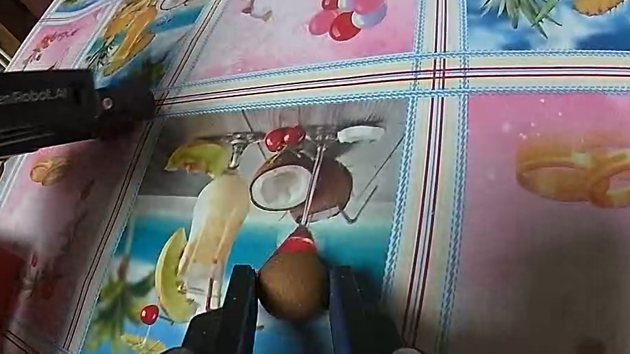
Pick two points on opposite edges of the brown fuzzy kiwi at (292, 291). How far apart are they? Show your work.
Actual span: about 2.0 cm
Endpoints: (292, 252), (292, 321)
Span in the image = 321 - 252 = 69 px
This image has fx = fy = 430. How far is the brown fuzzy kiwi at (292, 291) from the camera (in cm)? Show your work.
Distance from the camera = focal length * actual span / span in the image = 430 * 2.0 / 69 = 12.5 cm
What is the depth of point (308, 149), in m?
0.160
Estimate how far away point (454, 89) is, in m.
0.146
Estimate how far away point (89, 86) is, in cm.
13.7
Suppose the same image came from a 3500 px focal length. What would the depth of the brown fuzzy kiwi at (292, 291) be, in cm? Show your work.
Distance from the camera = focal length * actual span / span in the image = 3500 * 2.0 / 69 = 101.4 cm
